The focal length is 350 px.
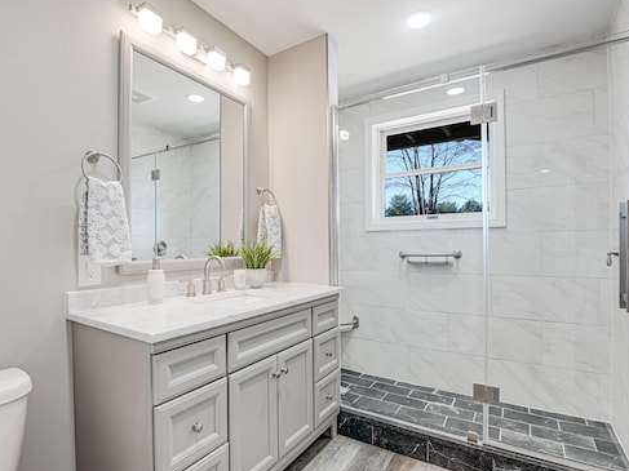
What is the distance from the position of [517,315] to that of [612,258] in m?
0.63

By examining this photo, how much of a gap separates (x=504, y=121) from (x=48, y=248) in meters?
2.68

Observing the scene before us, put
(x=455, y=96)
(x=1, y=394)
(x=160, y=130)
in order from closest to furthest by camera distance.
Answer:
(x=1, y=394) → (x=160, y=130) → (x=455, y=96)

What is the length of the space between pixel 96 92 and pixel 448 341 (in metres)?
2.66

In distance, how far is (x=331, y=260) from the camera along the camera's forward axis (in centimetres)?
225

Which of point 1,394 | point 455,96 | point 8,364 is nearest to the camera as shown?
point 1,394

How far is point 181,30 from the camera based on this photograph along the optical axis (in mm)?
1780

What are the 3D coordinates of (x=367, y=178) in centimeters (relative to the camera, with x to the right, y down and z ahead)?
(43, -47, 292)

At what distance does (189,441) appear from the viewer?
3.78 ft

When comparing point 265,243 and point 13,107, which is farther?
point 265,243

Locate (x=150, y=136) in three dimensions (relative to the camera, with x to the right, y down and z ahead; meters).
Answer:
(-0.81, -0.48, 1.67)

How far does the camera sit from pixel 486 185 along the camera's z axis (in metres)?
2.24

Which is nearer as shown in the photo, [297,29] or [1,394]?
[1,394]

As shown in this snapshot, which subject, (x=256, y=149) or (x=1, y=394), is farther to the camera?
(x=256, y=149)

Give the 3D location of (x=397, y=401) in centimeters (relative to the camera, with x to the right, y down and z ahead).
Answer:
(55, 113, 235)

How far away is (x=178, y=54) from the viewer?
1847mm

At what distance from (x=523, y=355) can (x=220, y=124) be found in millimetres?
2486

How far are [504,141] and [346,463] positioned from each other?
2253 millimetres

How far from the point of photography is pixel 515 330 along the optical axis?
7.91 feet

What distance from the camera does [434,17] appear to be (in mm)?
2119

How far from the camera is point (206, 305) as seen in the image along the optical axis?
5.18 feet

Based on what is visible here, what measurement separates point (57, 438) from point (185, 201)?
46.0 inches

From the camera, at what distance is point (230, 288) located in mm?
2089
